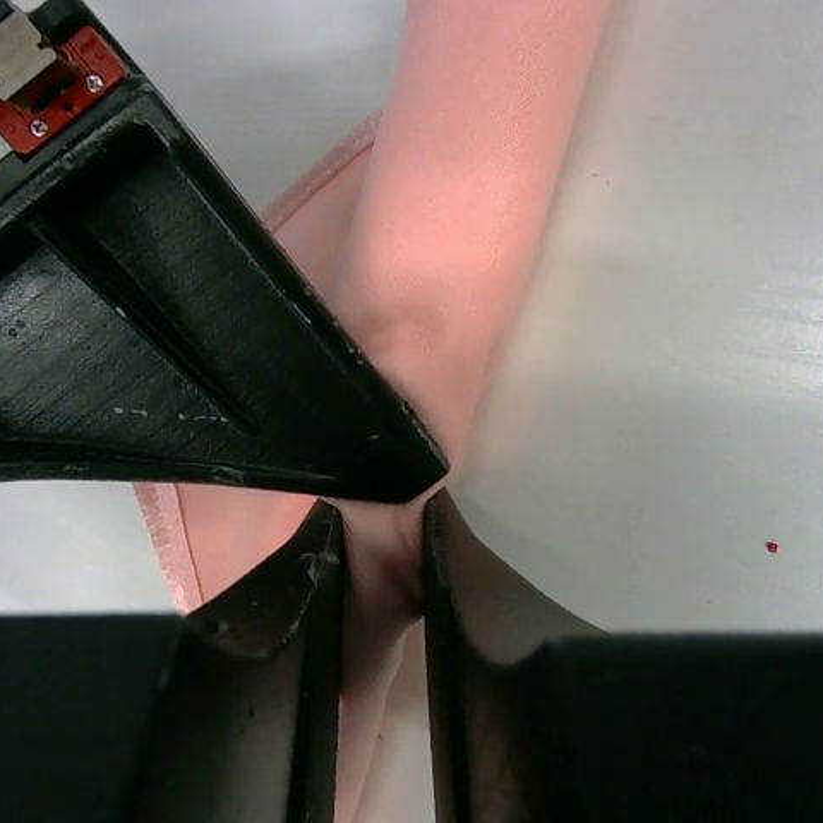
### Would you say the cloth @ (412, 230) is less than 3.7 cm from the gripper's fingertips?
no

